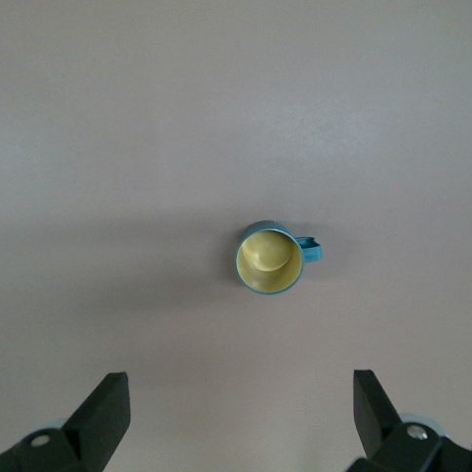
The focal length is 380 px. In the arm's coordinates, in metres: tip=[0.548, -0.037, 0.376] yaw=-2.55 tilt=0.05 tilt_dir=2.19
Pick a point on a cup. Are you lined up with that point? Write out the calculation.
Cup: pixel (271, 256)
Where the gripper would land: (256, 238)
Gap right in the picture ≈ 0.022 m
Gap up in the picture ≈ -0.026 m
Picture right, in the arm's axes = (cos(yaw), sin(yaw)) = (cos(-2.55), sin(-2.55)) = (-0.830, -0.558)
Picture up, in the arm's axes = (-sin(yaw), cos(yaw)) = (0.558, -0.830)
Move = gap right × picture right + gap up × picture up = 0.022 × (-0.830, -0.558) + (-0.026) × (0.558, -0.830) = (-0.033, 0.009) m
New position = tip + move = (0.548, -0.037) + (-0.033, 0.009) = (0.515, -0.028) m
Length of the move = √((-0.033)² + 0.009²) = 0.034 m
Lined up (within 0.02 m)? 0.034 ≥ 0.02, so no
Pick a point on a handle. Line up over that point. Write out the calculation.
Handle: pixel (311, 248)
Where the gripper would land: (256, 238)
Gap right in the picture ≈ 0.068 m
Gap up in the picture ≈ -0.002 m
Picture right, in the arm's axes = (cos(yaw), sin(yaw)) = (cos(-2.55), sin(-2.55)) = (-0.830, -0.558)
Picture up, in the arm's axes = (-sin(yaw), cos(yaw)) = (0.558, -0.830)
Move = gap right × picture right + gap up × picture up = 0.068 × (-0.830, -0.558) + (-0.002) × (0.558, -0.830) = (-0.058, -0.036) m
New position = tip + move = (0.548, -0.037) + (-0.058, -0.036) = (0.490, -0.073) m
Length of the move = √((-0.058)² + (-0.036)²) = 0.068 m
Lined up to begin with (within 0.02 m)? 0.068 ≥ 0.02, so no
